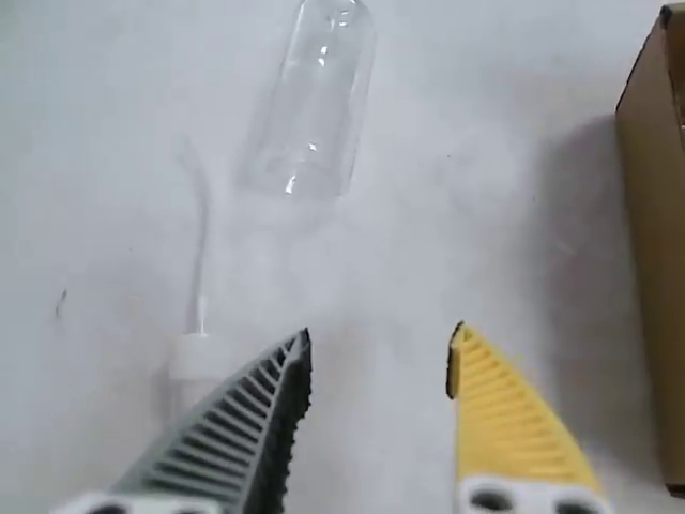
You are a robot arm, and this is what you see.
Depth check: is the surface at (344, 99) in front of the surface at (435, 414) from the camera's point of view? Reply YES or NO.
NO.
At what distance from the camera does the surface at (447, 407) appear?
17.1 cm.
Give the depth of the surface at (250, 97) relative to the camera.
25.5 cm.
